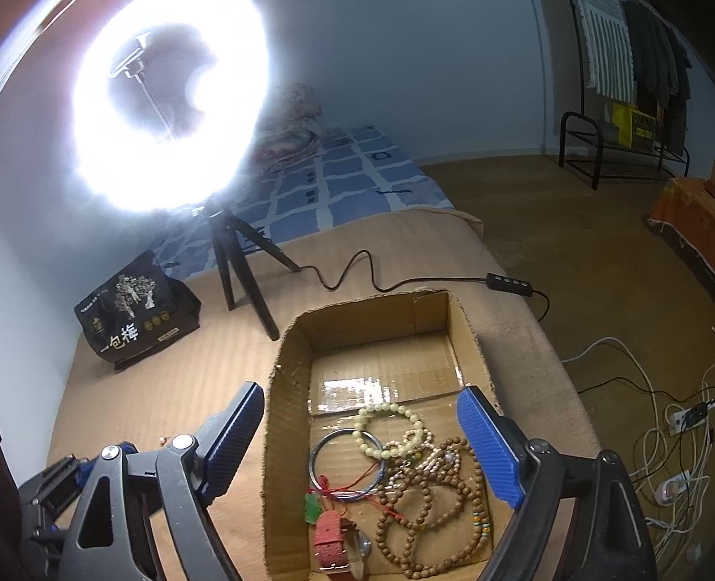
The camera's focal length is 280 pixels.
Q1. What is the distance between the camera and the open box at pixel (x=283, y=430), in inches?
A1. About 8.5 inches.

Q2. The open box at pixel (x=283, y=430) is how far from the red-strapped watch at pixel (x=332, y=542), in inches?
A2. About 4.3 inches.

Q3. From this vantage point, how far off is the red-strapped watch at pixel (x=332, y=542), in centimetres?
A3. About 12.7 centimetres.

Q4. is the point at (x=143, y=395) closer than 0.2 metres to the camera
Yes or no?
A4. No.

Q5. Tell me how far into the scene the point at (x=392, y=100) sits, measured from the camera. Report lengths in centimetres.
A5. About 127.3 centimetres.

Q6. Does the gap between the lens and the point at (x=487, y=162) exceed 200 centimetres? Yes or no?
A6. No.

